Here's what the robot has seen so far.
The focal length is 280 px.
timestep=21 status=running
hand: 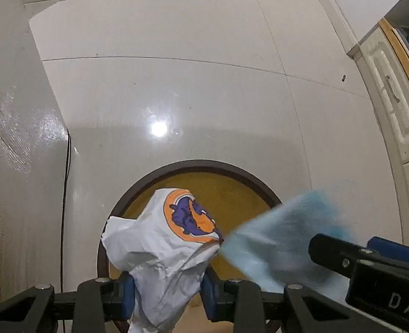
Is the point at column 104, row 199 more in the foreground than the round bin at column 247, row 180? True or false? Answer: false
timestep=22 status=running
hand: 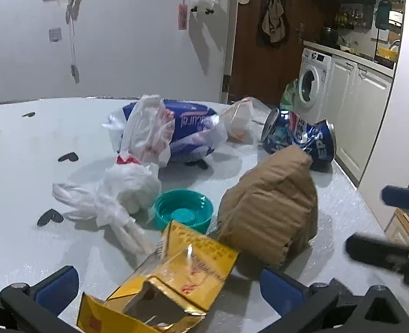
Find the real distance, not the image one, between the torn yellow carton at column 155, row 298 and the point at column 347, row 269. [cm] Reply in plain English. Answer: approx 17.2 centimeters
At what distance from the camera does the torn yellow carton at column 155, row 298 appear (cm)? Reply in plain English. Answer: Roughly 13.5 centimeters from the viewpoint.
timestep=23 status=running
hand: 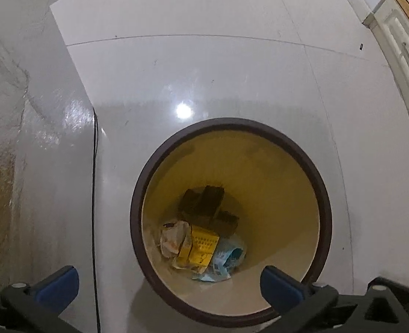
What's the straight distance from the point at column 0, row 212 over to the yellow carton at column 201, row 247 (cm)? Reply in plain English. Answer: ~38.3 centimeters
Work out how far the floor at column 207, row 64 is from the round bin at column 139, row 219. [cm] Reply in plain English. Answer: Roughly 51.4 centimeters in a straight line.
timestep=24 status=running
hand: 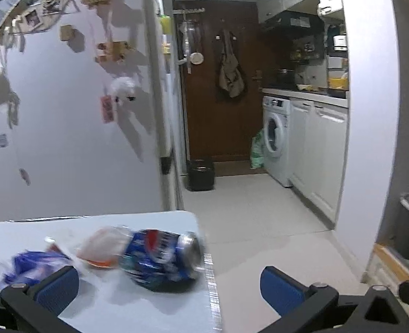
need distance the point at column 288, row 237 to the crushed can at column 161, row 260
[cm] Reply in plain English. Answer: About 162.4 centimeters, straight-line.
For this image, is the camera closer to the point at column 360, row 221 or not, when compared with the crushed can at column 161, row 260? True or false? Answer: false
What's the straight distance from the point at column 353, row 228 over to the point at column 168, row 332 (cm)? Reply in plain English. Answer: Roughly 152.2 centimeters in a straight line.
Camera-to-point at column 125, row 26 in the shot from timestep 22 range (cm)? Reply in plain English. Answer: Approximately 92.3 centimeters.
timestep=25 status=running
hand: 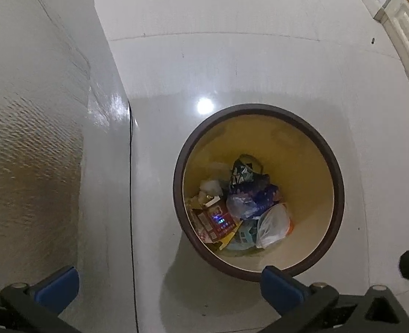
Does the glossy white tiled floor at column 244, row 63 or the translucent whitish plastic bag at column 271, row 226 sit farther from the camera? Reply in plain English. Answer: The glossy white tiled floor.
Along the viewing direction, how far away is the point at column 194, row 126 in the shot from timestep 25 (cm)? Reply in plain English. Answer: Around 66.9 centimeters.
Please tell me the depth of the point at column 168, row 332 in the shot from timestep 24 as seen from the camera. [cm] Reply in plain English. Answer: The point at column 168, row 332 in the shot from timestep 24 sits about 26.4 centimeters away.
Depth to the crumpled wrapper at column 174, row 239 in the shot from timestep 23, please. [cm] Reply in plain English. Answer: 49.8 centimeters from the camera.
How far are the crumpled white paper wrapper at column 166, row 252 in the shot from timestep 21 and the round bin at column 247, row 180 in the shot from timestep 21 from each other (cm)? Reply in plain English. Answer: 24.9 centimeters
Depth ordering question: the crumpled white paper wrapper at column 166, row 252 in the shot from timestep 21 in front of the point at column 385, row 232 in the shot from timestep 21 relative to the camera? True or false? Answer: true
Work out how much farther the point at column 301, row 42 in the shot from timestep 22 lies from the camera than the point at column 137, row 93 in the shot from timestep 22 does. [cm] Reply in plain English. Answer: Close to 180.2 centimeters.
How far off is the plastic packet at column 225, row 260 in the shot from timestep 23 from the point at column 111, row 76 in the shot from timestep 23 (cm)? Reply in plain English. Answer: roughly 50.2 centimeters
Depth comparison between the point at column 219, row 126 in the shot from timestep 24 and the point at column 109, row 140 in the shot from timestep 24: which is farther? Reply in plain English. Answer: The point at column 219, row 126 in the shot from timestep 24 lies farther out.
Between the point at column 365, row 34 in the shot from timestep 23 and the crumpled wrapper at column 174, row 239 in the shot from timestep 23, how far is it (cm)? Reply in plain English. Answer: Roughly 105.0 centimeters in a straight line.
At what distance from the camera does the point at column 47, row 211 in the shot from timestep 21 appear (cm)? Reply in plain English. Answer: 38.2 centimeters, roughly.
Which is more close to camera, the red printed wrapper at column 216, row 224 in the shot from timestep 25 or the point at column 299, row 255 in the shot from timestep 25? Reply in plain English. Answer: The point at column 299, row 255 in the shot from timestep 25 is closer.
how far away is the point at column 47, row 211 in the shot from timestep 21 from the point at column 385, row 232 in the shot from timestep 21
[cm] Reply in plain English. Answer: I get 91.8 centimeters.
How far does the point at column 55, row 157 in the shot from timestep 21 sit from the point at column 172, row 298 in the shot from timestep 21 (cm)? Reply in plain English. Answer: Straight line: 41.4 centimeters.
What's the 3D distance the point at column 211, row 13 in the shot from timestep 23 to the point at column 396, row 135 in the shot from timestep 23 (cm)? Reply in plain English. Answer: approx 69.2 centimeters
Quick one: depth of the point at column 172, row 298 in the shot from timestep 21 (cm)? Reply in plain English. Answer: The point at column 172, row 298 in the shot from timestep 21 sits about 11.1 centimeters away.
